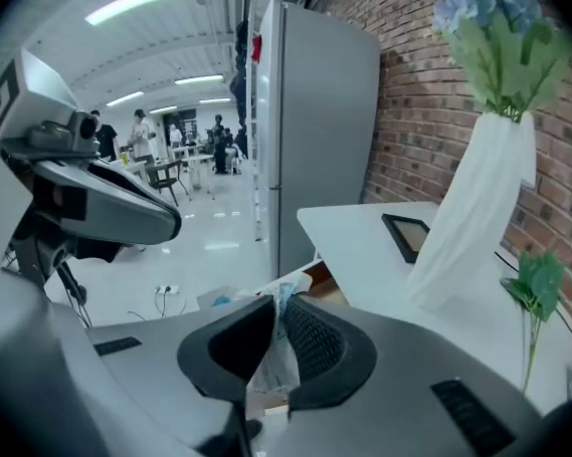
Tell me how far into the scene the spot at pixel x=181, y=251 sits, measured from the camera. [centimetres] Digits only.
115.4
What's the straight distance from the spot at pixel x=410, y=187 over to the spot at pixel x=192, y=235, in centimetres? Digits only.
169.1
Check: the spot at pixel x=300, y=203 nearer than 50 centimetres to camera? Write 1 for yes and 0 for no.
0
